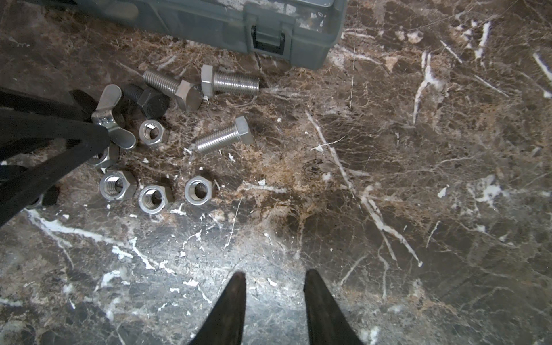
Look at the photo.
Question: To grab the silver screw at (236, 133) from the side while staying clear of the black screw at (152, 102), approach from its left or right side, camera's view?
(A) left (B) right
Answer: B

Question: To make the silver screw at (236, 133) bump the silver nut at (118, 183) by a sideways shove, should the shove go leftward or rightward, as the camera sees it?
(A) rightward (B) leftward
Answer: B

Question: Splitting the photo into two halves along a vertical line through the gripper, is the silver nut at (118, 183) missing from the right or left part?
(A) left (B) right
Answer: B

